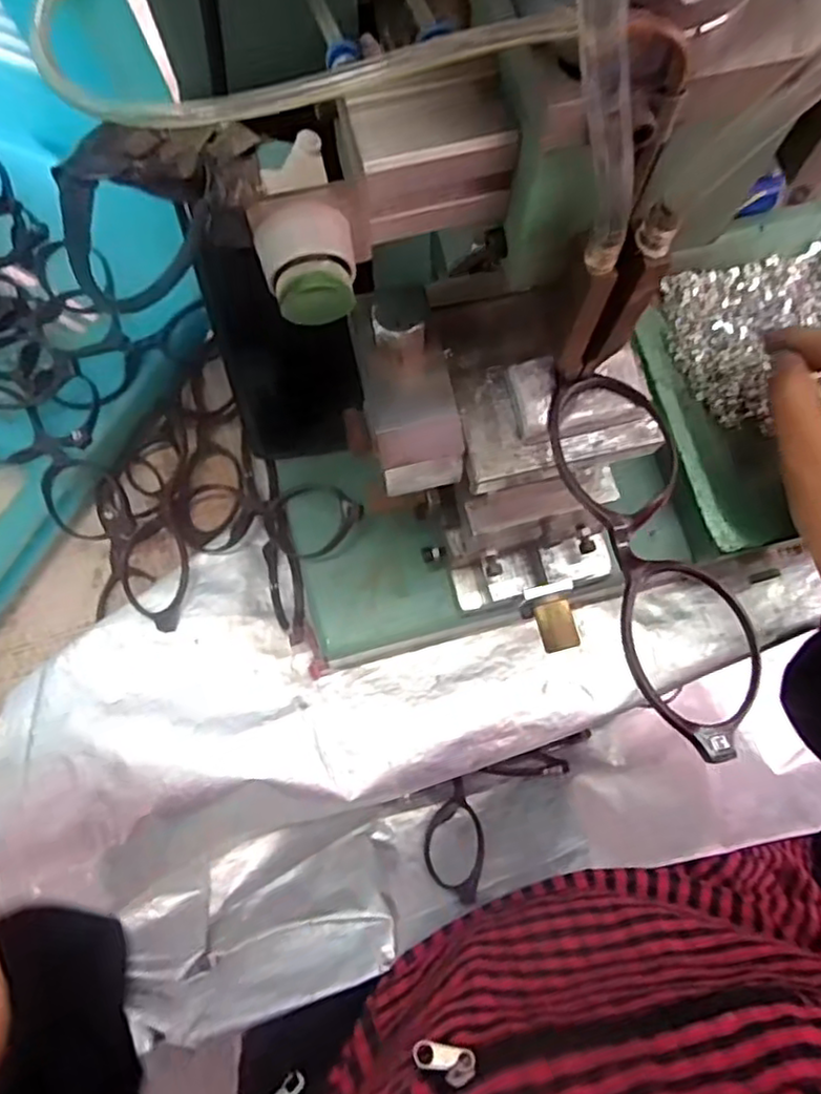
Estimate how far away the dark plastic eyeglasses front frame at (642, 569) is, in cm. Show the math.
Opposite edges: (579, 375), (732, 760)
Physical span ~ 14.1 cm
Span in the image = sqrt((732 - 579)**2 + (760 - 375)**2) = 414 px
Focal length ~ 700 px
Depth = focal length * physical span / span in the image = 700 * 14.1 / 414 = 23.8 cm
